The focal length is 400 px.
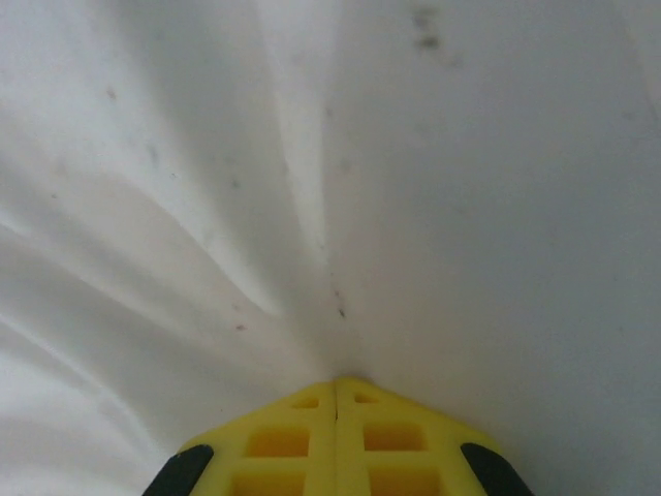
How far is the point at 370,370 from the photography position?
0.090 metres

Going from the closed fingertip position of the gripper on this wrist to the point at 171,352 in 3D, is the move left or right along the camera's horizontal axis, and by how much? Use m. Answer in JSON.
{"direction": "left", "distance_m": 0.044}

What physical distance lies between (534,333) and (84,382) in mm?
120

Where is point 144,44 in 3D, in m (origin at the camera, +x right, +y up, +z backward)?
(-0.046, 0.049, -0.097)

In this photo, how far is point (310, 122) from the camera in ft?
0.282

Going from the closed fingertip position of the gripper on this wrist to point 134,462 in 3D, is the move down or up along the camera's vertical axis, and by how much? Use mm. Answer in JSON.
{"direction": "down", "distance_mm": 26}

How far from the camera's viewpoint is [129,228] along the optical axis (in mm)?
106

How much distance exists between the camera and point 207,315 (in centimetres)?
10.2

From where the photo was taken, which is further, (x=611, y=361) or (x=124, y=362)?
(x=124, y=362)

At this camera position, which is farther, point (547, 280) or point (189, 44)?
point (189, 44)

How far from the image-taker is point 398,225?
0.271 feet

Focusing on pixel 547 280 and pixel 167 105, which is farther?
pixel 167 105

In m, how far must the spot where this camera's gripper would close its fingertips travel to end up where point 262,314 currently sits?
0.026

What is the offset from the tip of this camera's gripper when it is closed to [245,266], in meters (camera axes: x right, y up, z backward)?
(-0.022, 0.031, -0.003)

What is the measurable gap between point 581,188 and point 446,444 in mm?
50

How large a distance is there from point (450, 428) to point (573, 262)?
3.6cm

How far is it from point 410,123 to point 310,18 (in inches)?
1.27

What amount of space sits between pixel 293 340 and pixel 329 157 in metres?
0.042

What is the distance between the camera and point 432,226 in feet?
0.262

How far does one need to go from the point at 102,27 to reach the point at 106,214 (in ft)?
0.156

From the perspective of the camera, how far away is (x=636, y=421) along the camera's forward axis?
2.95 inches

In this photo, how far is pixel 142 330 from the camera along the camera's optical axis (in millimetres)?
110

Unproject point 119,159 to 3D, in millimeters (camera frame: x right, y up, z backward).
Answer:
(-55, 23, -103)

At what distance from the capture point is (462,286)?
79 millimetres

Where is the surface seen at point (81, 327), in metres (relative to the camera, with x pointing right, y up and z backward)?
(-0.072, -0.023, -0.115)
